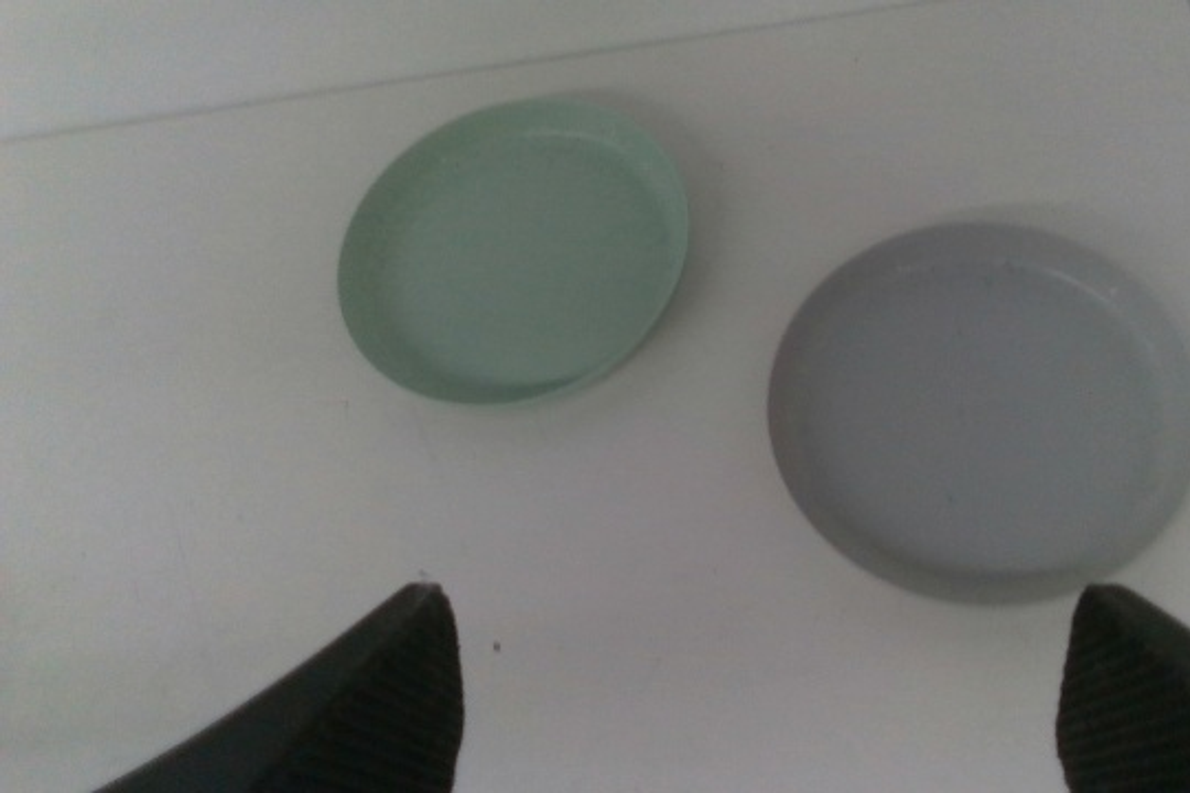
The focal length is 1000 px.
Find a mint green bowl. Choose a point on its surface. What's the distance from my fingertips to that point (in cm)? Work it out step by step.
Where the fingertips would meet: at (761, 659), depth ≈ 11.9 cm
Mint green bowl: at (514, 252), depth ≈ 54.7 cm
Ahead = object depth − fingertip depth = 54.7 − 11.9 = 42.8 cm
Right of the fingertips ≈ -11.1 cm
Down from the fingertips ≈ -11.0 cm
Total distance = √(ahead² + right² + down²) = √(42.8² + (-11.1)² + (-11.0)²) = 45.6 cm
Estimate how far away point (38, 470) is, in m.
0.523
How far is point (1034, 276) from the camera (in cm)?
48.9
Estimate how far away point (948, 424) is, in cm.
46.2
